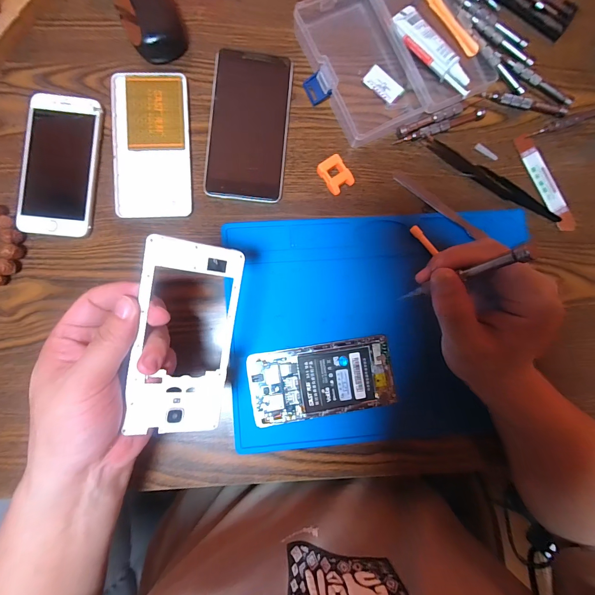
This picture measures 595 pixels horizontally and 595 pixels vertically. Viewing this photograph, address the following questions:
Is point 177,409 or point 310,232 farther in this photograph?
point 310,232

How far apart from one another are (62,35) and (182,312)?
0.305m

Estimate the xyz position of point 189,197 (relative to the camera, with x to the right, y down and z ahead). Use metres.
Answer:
(-0.108, -0.100, 0.305)

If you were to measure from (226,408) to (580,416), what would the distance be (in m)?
0.315

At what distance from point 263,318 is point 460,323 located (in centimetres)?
17.7

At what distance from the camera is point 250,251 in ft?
1.015

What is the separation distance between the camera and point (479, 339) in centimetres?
21.1

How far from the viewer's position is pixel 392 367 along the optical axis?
1.031ft

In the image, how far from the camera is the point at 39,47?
1.004ft

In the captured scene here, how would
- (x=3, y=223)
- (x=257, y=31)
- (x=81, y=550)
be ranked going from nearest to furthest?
(x=81, y=550) < (x=3, y=223) < (x=257, y=31)

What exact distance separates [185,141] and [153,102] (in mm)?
48

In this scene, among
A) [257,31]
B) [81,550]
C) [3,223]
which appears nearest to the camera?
[81,550]

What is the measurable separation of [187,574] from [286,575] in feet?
0.264

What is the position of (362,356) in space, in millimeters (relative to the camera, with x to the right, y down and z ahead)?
(66, 60, 310)

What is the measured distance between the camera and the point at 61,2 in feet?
1.018

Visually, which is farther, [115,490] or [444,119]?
[444,119]

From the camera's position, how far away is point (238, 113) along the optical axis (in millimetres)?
307

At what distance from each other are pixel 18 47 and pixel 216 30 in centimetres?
19.4

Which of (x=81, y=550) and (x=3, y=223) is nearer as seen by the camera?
(x=81, y=550)

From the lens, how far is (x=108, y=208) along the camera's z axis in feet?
0.987

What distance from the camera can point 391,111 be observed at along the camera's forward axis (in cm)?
32.6

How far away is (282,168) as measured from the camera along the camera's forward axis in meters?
0.311

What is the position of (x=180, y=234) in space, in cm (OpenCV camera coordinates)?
(-11.7, -6.3, 30.7)
